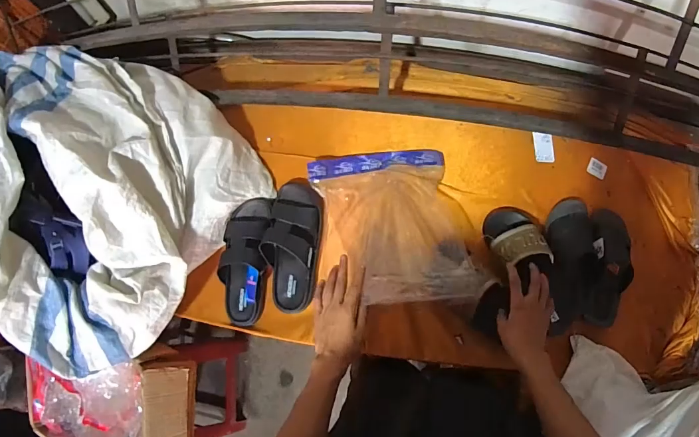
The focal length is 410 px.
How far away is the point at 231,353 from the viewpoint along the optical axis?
1429mm

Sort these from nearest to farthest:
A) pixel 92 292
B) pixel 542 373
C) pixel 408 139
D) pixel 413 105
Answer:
pixel 542 373 < pixel 92 292 < pixel 413 105 < pixel 408 139

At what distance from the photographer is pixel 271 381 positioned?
4.834 feet

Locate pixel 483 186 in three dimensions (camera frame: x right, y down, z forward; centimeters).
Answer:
(28.4, -7.1, 83.8)

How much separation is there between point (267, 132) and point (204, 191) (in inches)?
9.25

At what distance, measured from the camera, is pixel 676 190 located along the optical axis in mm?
754

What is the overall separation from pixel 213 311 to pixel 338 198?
36.4cm

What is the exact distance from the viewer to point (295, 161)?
91.4 centimetres

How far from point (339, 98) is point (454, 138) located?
0.27 m

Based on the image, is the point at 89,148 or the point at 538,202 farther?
the point at 538,202

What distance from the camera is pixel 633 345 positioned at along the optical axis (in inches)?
27.11

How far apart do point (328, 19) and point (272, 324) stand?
0.58 m

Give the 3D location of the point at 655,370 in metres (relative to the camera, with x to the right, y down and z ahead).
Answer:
(0.625, 0.322, 0.633)

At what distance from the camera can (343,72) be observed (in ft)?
3.14

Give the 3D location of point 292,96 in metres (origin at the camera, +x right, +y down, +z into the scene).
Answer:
(-0.128, -0.260, 0.852)

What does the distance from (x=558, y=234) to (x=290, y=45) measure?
808 millimetres

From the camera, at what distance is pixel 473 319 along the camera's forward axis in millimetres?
732

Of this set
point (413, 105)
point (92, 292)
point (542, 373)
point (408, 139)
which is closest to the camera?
point (542, 373)

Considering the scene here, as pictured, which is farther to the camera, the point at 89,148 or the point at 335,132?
the point at 335,132

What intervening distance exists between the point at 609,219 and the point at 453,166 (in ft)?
1.20

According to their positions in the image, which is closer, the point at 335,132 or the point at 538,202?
the point at 538,202

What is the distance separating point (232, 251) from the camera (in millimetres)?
844

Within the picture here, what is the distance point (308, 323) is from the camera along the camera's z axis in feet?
2.57
